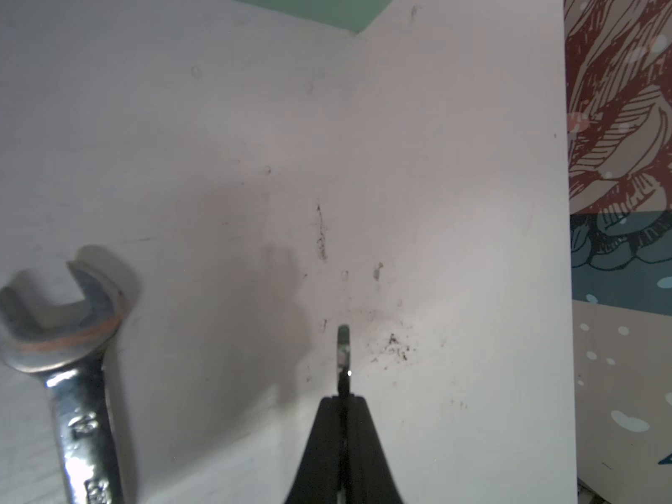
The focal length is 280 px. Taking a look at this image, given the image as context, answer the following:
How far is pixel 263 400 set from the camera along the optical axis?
0.10 metres

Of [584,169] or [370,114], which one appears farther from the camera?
[584,169]

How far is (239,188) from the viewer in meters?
0.10

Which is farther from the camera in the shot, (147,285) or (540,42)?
(540,42)

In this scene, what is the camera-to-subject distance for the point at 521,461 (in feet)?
0.68

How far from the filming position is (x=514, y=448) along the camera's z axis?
200 mm

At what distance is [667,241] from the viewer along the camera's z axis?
0.24 m

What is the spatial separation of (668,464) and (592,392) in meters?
0.07

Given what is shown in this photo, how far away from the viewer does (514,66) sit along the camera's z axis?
17.9 centimetres

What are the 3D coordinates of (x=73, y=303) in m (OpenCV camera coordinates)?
(-0.072, 0.013, 0.078)

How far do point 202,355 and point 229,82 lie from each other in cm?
8.6

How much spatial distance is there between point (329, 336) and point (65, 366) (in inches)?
3.20

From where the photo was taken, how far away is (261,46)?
99 millimetres

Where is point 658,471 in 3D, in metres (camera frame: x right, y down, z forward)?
(0.309, 0.197, 0.269)

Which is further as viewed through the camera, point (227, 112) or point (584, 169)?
point (584, 169)

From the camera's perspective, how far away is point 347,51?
0.12 meters

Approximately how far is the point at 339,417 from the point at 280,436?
41 millimetres
